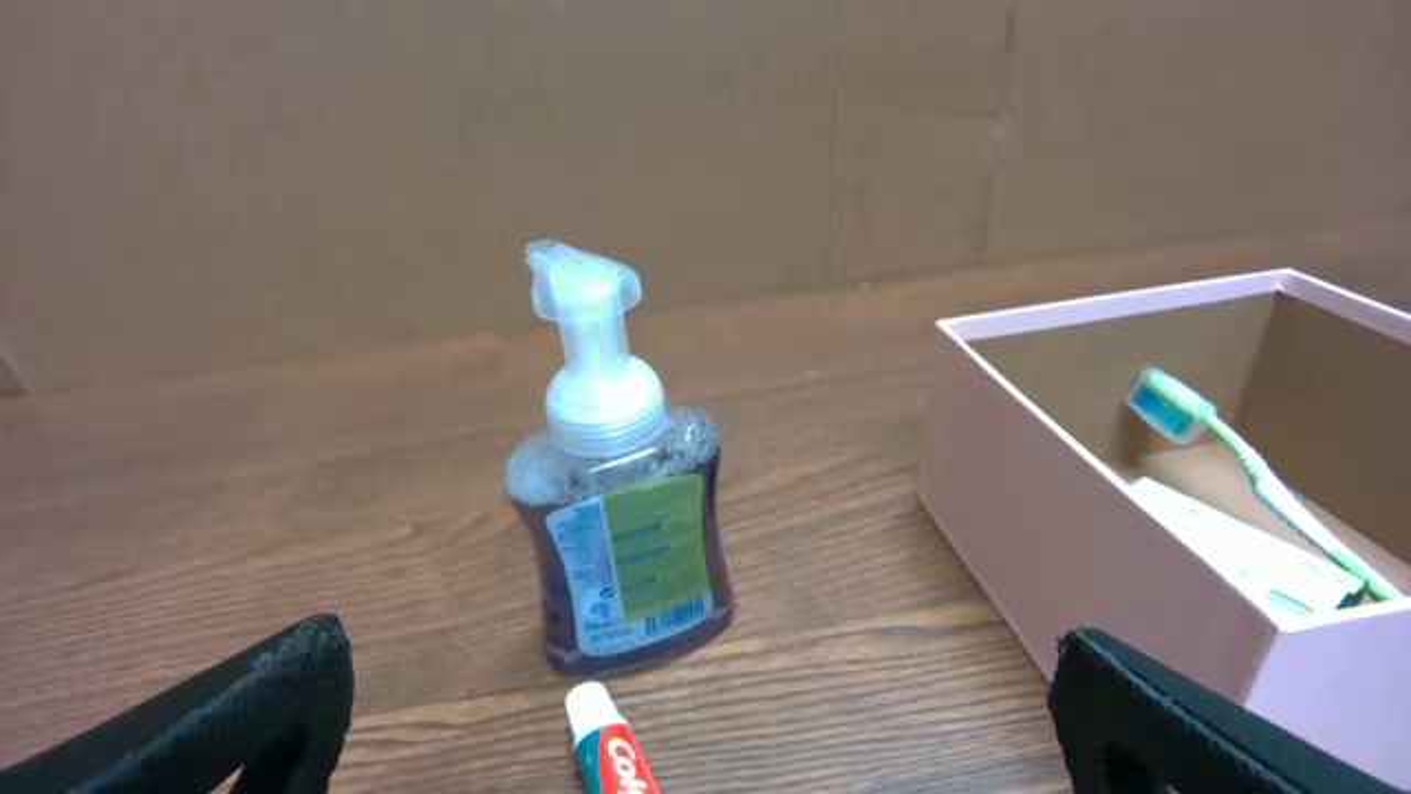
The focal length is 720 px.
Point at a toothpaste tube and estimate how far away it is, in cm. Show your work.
Position in the image: (609, 742)
Opposite edges: (577, 756), (632, 732)
Apparent span = √((632 − 577)² + (756 − 732)²) = 60 px
True span ≈ 2.0 cm
Distance = focal length × true span / apparent span = 720 × 2.0 / 60 = 24.0 cm
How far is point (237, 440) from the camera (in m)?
0.490
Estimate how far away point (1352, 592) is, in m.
0.269
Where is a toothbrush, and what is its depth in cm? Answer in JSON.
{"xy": [1169, 404], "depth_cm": 34.9}
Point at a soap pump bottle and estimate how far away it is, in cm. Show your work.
Position in the image: (609, 475)
Opposite edges: (511, 462), (719, 445)
Apparent span = √((719 − 511)² + (462 − 445)²) = 209 px
True span ≈ 7.7 cm
Distance = focal length × true span / apparent span = 720 × 7.7 / 209 = 26.5 cm
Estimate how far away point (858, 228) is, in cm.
62.1
